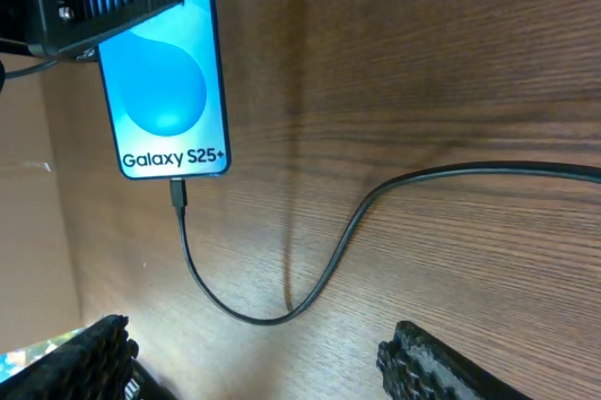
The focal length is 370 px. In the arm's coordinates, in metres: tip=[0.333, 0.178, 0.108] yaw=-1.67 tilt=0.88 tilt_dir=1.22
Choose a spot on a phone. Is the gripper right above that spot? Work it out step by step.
Phone: pixel (158, 58)
Where the gripper would land: (457, 238)
Offset right in the picture: about -0.154 m
Offset up in the picture: about 0.088 m
Picture right, in the arm's axes = (cos(yaw), sin(yaw)) = (cos(-1.67), sin(-1.67)) = (-0.099, -0.995)
Picture up, in the arm's axes = (-sin(yaw), cos(yaw)) = (0.995, -0.099)
Move = offset right * picture right + offset up * picture up = -0.154 * (-0.099, -0.995) + 0.088 * (0.995, -0.099) = (0.103, 0.145) m
New position = tip + move = (0.333, 0.178) + (0.103, 0.145) = (0.436, 0.323) m
Distance to move = sqrt(0.103^2 + 0.145^2) = 0.178 m
Lined up (within 0.02 m)? 0.178 >= 0.02, so no
